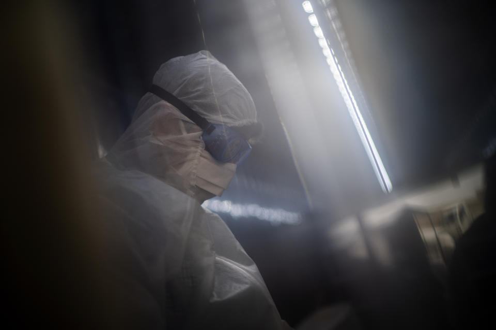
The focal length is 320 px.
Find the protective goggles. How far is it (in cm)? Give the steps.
Location: (212, 133)
Edge pixels: (152, 85), (245, 159)
Size in the image = sqrt((245 - 152)**2 + (159 - 85)**2) = 119 px
Real size ~ 24.4 cm
Depth = focal length * real size / size in the image = 320 * 24.4 / 119 = 65.6 cm
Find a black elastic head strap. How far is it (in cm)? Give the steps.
Location: (183, 108)
Edge pixels: (151, 85), (212, 130)
Size in the image = sqrt((212 - 151)**2 + (130 - 85)**2) = 76 px
Real size ~ 15.8 cm
Depth = focal length * real size / size in the image = 320 * 15.8 / 76 = 66.5 cm
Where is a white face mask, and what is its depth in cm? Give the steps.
Location: (213, 174)
Edge pixels: (199, 157), (226, 188)
Size in the image = sqrt((226 - 199)**2 + (188 - 157)**2) = 41 px
Real size ~ 8.4 cm
Depth = focal length * real size / size in the image = 320 * 8.4 / 41 = 65.6 cm
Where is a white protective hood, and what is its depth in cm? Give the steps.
Location: (204, 89)
Edge pixels: (155, 73), (256, 110)
Size in the image = sqrt((256 - 155)**2 + (110 - 73)**2) = 108 px
Real size ~ 23.4 cm
Depth = focal length * real size / size in the image = 320 * 23.4 / 108 = 69.3 cm
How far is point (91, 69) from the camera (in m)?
0.826
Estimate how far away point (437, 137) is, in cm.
50.2
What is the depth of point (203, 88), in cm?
69.1
